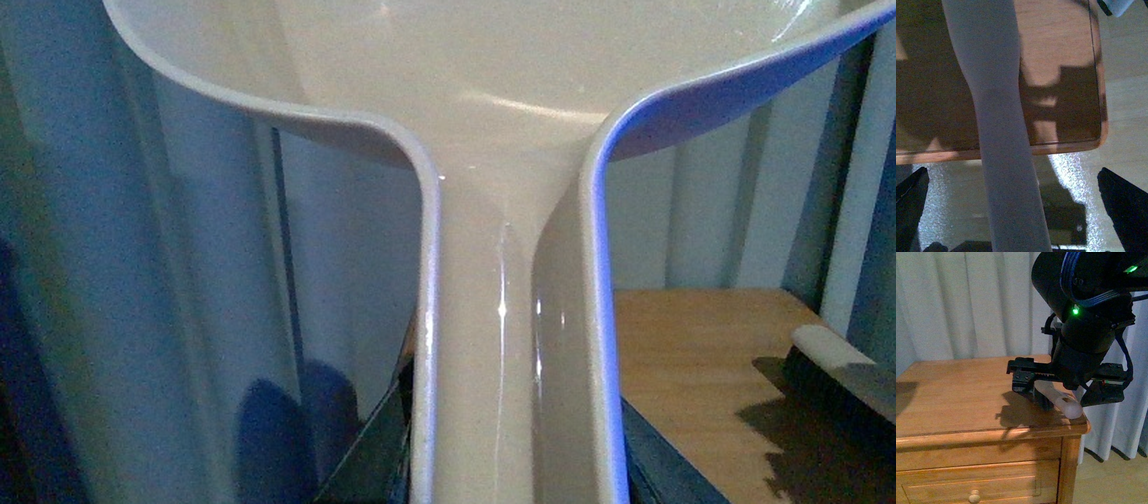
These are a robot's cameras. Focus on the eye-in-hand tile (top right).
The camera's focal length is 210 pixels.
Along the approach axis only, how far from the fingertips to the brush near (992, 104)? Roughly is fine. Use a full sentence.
The axial distance from the jaws to the brush near (992, 104) is 3 cm.
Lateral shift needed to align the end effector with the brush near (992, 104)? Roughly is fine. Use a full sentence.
To line the gripper up with the brush near (992, 104), it needs to move 1 cm left.
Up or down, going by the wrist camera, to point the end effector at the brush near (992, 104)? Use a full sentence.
In the wrist camera image, pointing straight at the brush near (992, 104) requires the gripper to move up.
